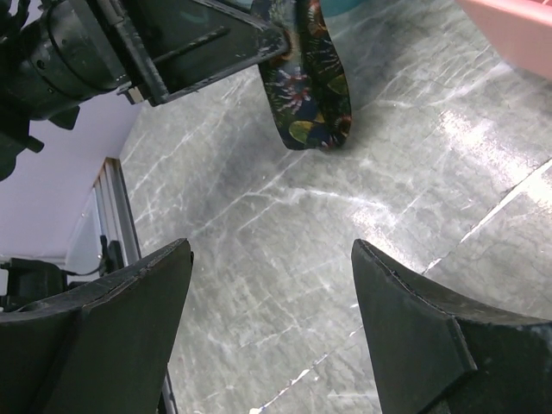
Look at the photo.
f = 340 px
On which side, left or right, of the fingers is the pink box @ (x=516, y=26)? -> Right
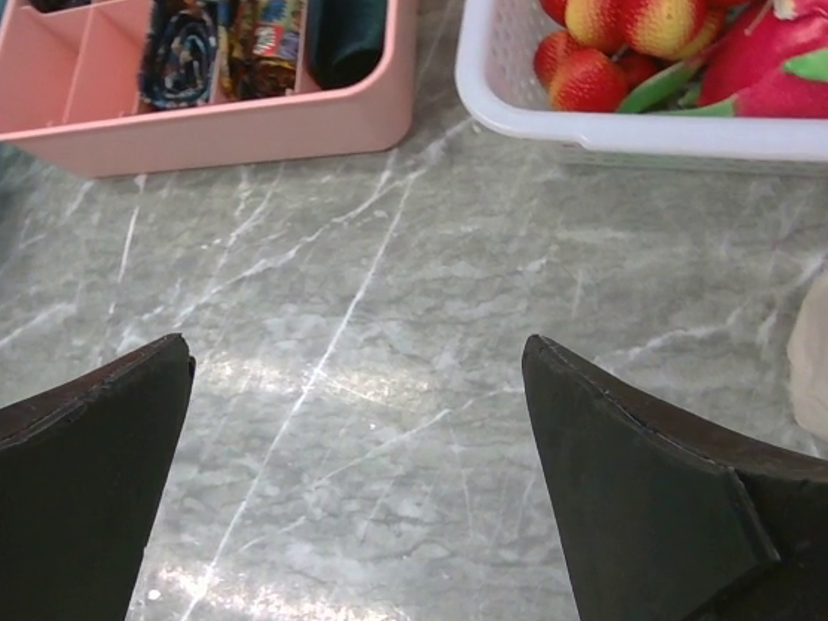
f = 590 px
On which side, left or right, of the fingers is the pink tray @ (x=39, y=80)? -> Left
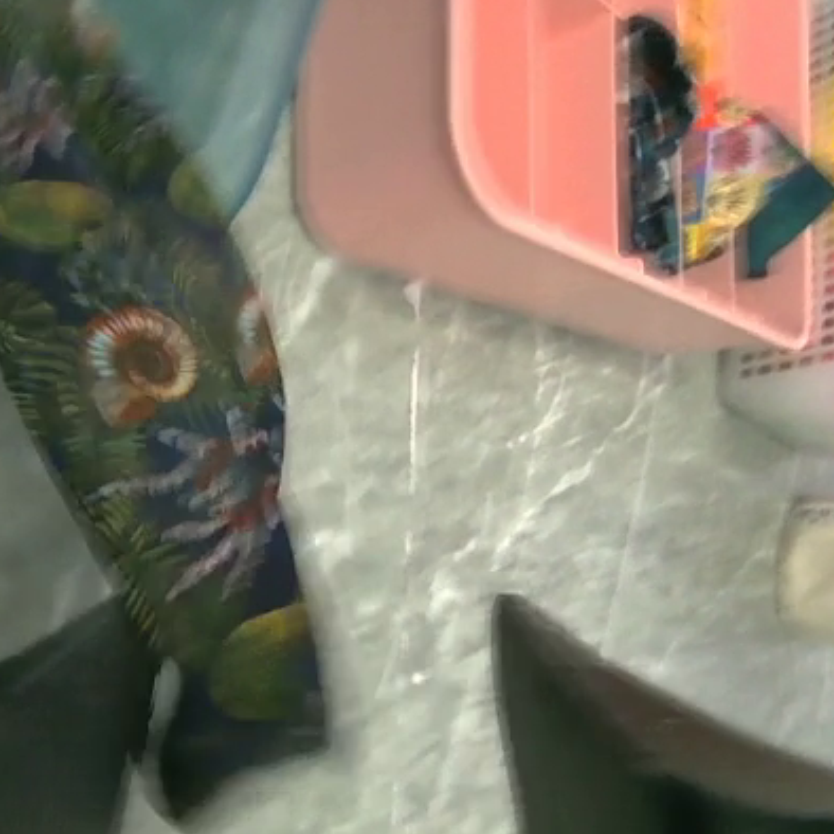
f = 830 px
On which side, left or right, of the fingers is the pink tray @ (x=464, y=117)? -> Right
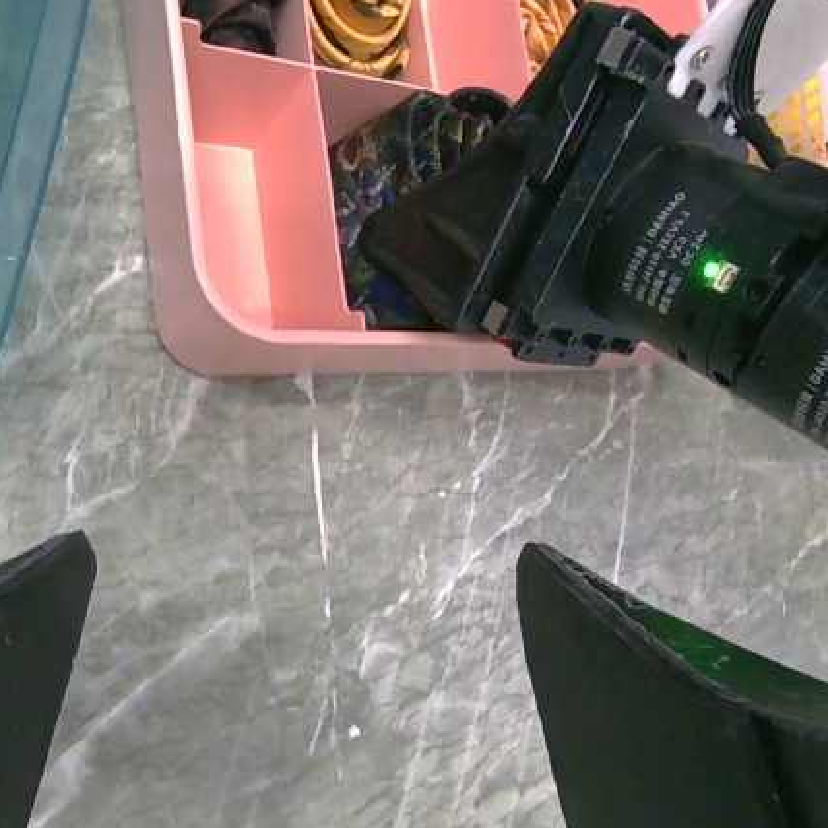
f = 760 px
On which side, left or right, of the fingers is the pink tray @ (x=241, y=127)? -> Left
